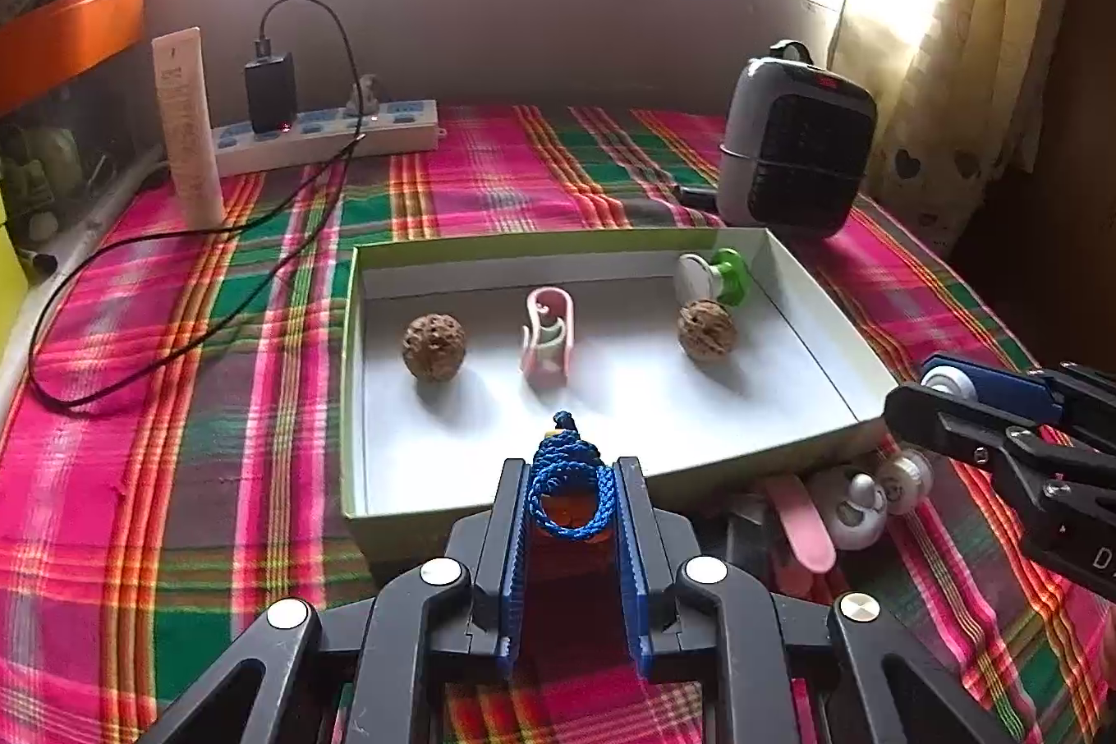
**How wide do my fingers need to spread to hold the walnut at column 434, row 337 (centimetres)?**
About 2.8 centimetres, judging by the image.

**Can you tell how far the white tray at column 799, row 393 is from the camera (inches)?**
Roughly 9.5 inches.

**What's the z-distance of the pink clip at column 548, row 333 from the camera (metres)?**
Close to 0.233 metres.

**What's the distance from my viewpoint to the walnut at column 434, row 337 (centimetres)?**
That's 20.7 centimetres.

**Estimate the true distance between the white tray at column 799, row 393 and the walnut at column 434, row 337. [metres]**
My estimate is 0.181 metres.

